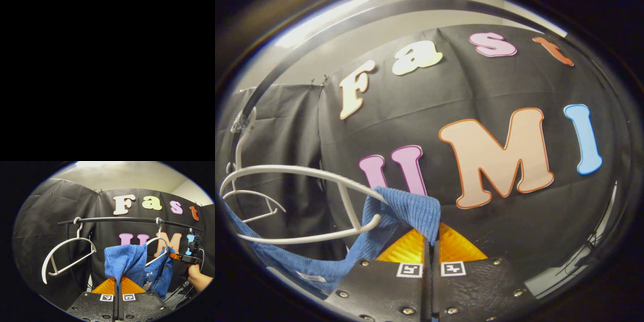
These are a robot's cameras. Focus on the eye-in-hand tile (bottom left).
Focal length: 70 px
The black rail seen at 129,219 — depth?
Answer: 8.7 in
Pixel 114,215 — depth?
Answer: 29.6 in
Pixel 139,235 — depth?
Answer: 25.8 in
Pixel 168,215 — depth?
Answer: 20.6 in
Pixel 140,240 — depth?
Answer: 25.6 in
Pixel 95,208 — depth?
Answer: 31.4 in
